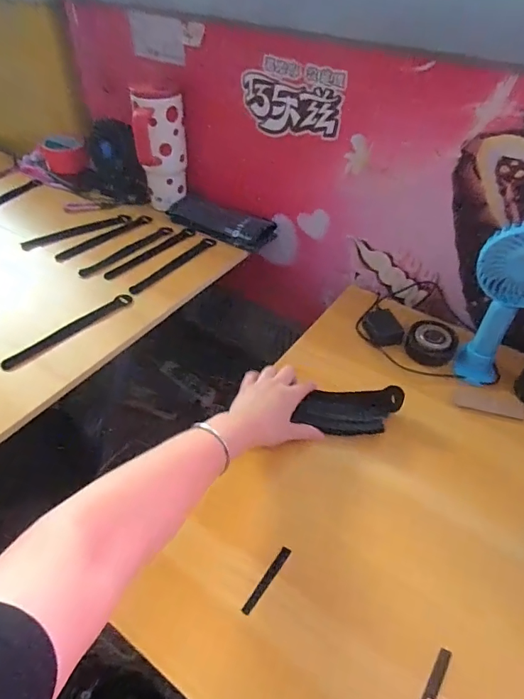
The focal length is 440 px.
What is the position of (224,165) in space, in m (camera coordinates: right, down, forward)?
(-0.072, -0.356, 0.856)

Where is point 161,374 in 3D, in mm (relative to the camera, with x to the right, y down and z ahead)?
(-195, 48, 863)

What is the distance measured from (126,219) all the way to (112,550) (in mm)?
707

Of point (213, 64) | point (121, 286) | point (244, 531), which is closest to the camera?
point (244, 531)

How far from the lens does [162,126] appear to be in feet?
2.669

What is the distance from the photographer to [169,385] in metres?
0.872

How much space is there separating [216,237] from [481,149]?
0.450 metres

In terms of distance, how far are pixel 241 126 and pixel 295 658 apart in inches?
31.68

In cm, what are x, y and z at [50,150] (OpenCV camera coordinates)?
(-47.8, -44.9, 100.3)

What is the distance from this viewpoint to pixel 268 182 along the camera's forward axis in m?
0.820

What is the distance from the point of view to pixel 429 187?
2.128 ft

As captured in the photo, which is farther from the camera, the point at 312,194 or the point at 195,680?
the point at 312,194

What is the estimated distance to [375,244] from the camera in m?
0.750

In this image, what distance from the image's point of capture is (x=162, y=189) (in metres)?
0.868

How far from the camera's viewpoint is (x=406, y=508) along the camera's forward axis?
0.507m

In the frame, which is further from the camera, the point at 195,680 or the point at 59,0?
the point at 59,0

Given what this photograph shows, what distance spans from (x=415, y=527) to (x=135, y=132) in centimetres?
76.0

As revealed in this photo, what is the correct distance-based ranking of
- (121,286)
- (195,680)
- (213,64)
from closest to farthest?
(195,680)
(121,286)
(213,64)

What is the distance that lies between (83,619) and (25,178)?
3.360 feet

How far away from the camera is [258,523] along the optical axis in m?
0.465

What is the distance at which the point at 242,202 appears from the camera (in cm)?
86.0

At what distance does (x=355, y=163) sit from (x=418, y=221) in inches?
5.32

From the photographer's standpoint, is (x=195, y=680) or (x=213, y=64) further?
(x=213, y=64)
